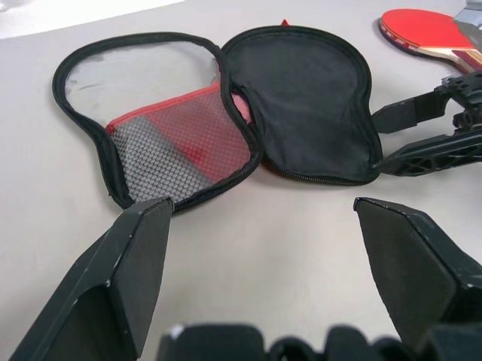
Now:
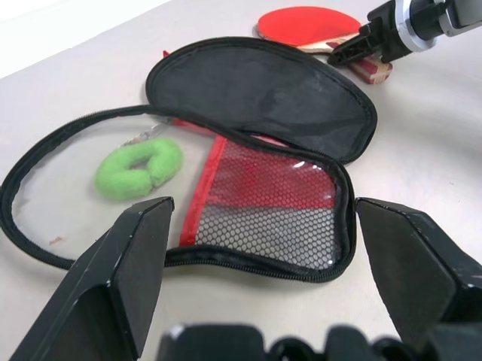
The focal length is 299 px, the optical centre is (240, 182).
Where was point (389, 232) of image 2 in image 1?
on the gripper
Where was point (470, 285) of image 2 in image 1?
on the gripper
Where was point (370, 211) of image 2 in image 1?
on the gripper
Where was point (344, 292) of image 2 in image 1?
hidden
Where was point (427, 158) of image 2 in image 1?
out of view
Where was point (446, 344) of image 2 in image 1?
on the gripper
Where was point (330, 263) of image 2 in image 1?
hidden
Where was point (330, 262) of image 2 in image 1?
hidden
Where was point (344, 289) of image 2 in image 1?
hidden
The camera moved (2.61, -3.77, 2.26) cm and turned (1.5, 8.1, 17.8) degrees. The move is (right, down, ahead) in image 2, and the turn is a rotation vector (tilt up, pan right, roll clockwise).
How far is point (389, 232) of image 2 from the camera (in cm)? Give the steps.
Same point in image 1: it moves with the camera, so can't triangulate
Estimated depth: about 8.3 cm
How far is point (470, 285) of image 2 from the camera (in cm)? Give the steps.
Same point in image 1: it moves with the camera, so can't triangulate
Estimated depth: about 5.8 cm
